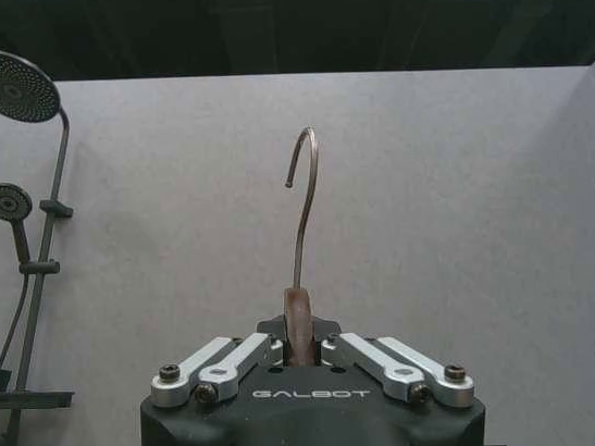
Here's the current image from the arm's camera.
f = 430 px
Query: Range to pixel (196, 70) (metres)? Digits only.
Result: 3.71
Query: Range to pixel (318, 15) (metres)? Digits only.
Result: 3.30
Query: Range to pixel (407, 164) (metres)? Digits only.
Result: 1.41
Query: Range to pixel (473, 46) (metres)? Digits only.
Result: 3.70
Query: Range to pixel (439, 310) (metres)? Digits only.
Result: 1.25
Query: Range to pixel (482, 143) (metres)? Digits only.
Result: 1.45
